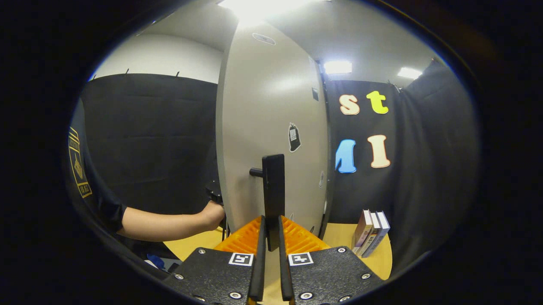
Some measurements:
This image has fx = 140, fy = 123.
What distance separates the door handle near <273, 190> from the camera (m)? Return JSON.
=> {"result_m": 0.134}
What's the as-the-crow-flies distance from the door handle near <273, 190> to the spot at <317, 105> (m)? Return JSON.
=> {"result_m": 0.301}
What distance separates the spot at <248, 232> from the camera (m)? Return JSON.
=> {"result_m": 0.104}
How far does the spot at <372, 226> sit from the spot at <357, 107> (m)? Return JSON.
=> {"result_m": 1.062}
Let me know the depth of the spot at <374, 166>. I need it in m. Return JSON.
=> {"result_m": 0.806}
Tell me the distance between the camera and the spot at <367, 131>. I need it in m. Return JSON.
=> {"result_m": 0.888}
